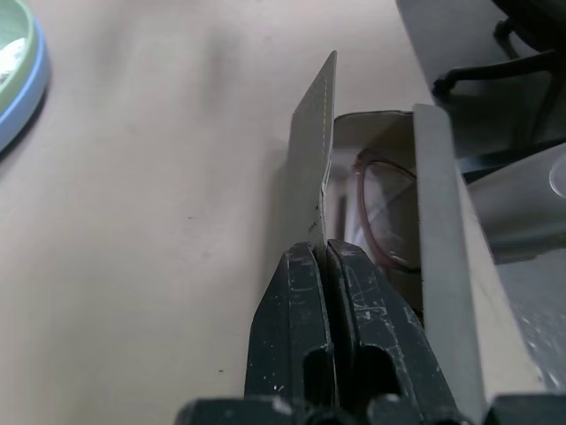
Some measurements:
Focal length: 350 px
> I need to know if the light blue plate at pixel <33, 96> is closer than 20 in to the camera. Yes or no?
Yes.
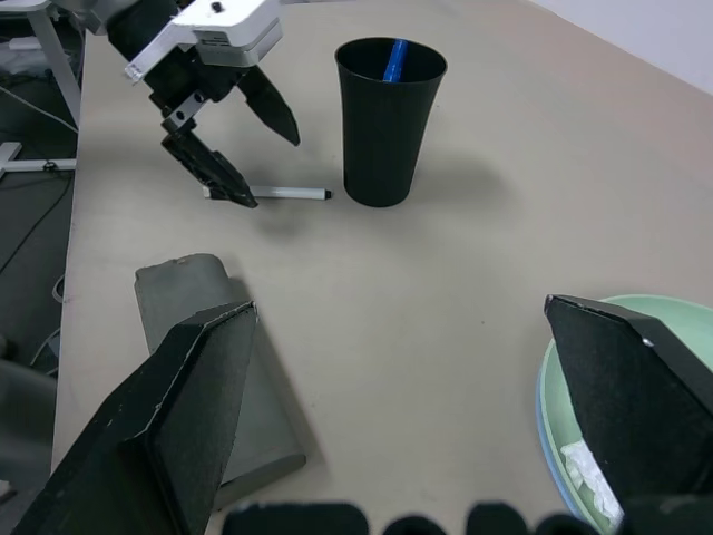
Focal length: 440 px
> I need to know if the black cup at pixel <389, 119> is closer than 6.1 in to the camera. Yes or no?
No.
